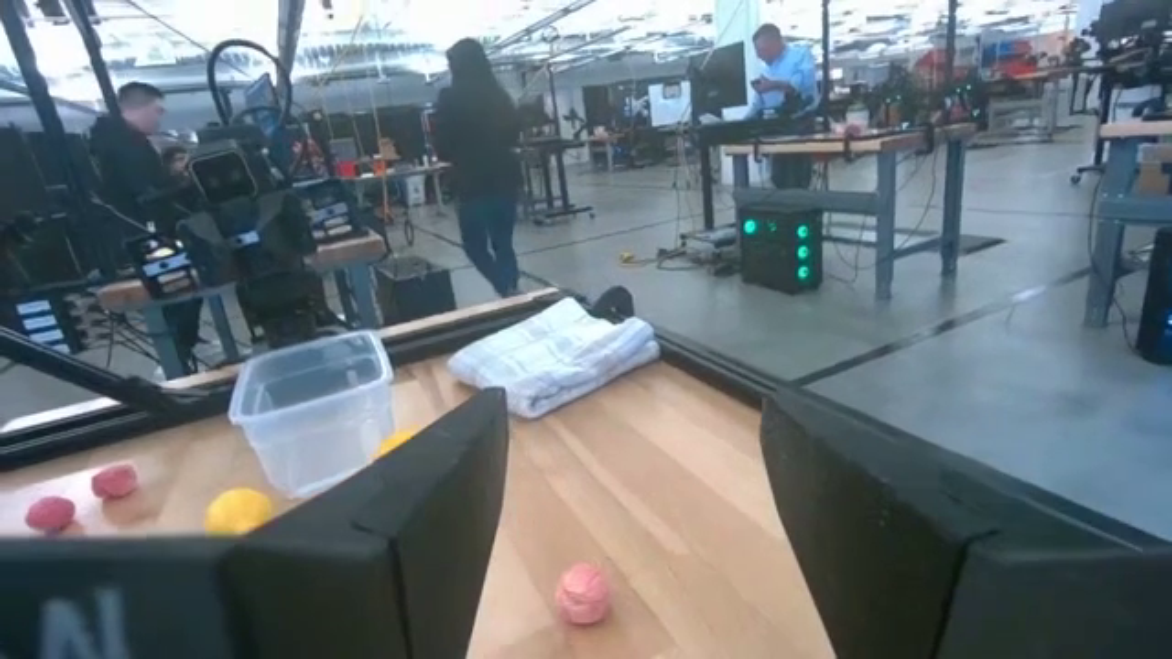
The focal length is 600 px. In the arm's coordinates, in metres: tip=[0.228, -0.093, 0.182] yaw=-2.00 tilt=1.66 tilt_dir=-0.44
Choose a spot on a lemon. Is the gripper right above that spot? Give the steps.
Lemon: at (242, 506)
Going straight down, the gripper lands: below the picture
Offset right in the picture ≈ -0.274 m
Offset up in the picture ≈ 0.265 m
Picture right, in the arm's axes = (cos(yaw), sin(yaw)) = (cos(-2.00), sin(-2.00)) = (-0.416, -0.909)
Picture up, in the arm's axes = (-sin(yaw), cos(yaw)) = (0.909, -0.416)
Move = offset right * picture right + offset up * picture up = -0.274 * (-0.416, -0.909) + 0.265 * (0.909, -0.416) = (0.355, 0.139) m
Goal = tip + move = (0.228, -0.093) + (0.355, 0.139) = (0.583, 0.046) m
Length of the move = sqrt(0.355^2 + 0.139^2) = 0.381 m
Lined up (within 0.02 m)? 0.381 >= 0.02, so no
